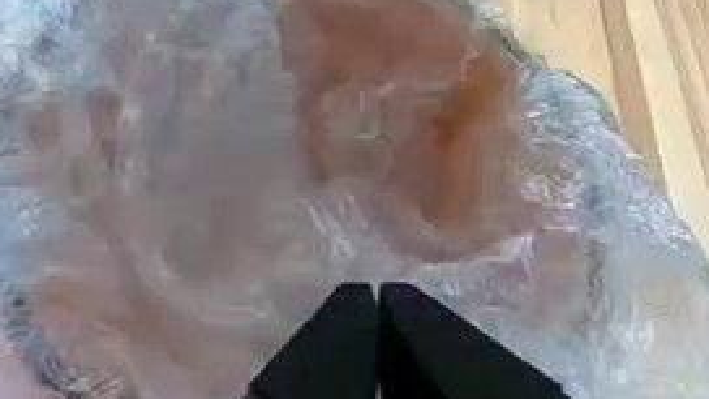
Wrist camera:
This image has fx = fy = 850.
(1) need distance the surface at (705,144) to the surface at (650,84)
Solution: 3.0 centimetres.
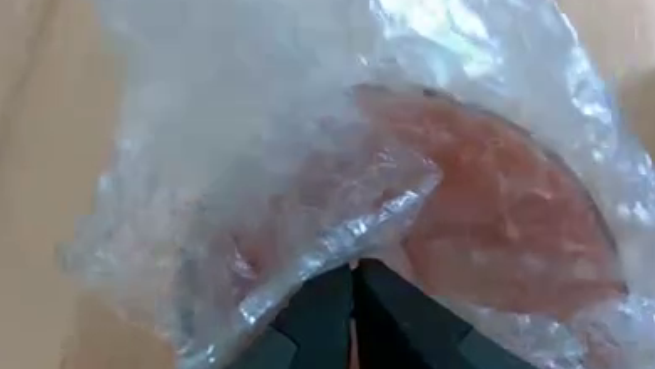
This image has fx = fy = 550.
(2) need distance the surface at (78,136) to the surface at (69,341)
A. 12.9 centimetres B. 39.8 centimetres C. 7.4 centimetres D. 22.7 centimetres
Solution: C.
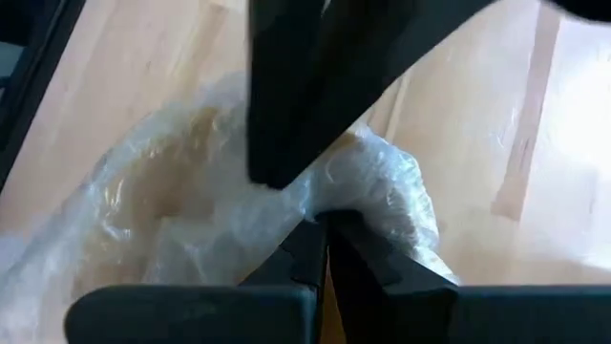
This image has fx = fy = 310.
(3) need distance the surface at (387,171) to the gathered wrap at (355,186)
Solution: 1.1 centimetres.
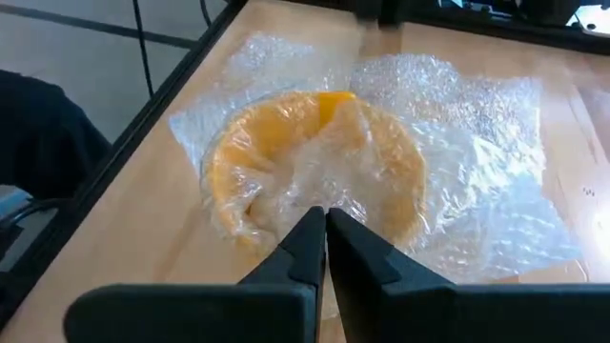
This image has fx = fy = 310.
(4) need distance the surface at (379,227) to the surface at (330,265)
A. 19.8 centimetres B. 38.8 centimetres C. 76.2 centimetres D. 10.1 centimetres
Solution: D.
